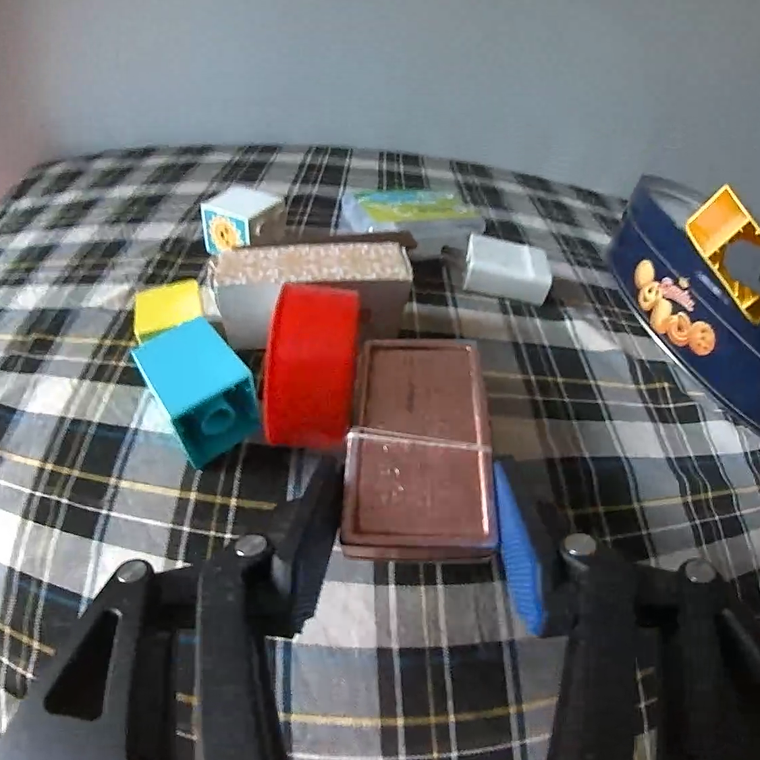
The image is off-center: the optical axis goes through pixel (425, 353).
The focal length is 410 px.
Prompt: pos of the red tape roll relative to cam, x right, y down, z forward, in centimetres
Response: (-2.8, 0.1, 10.7)

